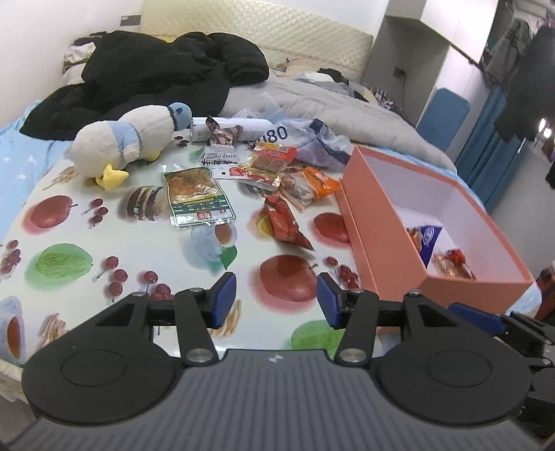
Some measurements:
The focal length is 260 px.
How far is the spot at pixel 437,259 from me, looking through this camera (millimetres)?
It's roughly 438 mm from the lens.
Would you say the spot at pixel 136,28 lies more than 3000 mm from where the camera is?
No.
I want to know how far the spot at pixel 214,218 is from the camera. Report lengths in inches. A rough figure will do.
About 16 in from the camera.
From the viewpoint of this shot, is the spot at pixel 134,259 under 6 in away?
No.
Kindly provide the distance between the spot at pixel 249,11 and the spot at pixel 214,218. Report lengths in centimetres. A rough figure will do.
Looks like 182 cm.
